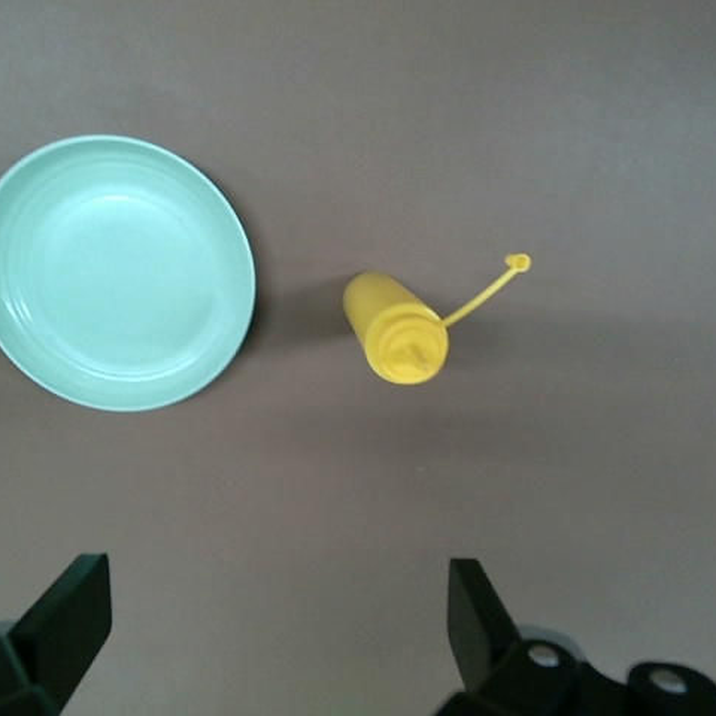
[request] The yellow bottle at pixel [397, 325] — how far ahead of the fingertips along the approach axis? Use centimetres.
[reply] 15.9cm along the approach axis.
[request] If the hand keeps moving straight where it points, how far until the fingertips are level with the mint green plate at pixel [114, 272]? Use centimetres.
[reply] Close to 28.4cm.
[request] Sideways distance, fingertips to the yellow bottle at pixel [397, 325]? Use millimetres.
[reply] 53mm right, more or less.
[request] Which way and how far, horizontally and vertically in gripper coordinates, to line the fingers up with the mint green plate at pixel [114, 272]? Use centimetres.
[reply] You'd move 14.4cm left and 9.4cm up.
